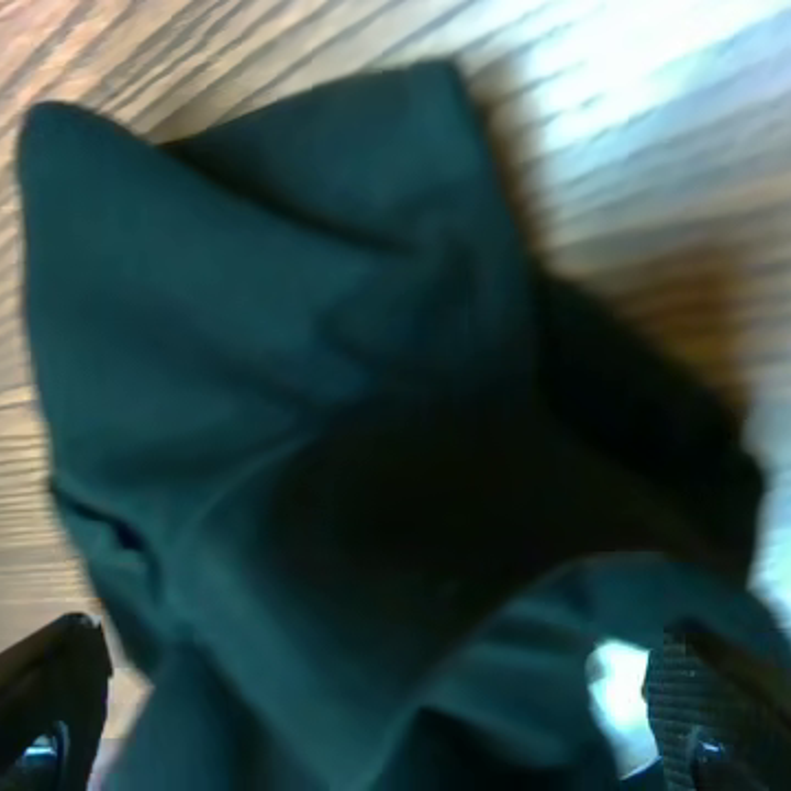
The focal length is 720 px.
How far from the tips of my gripper is the fabric near (429, 405)?
A. 5.8 cm B. 10.2 cm
Answer: B
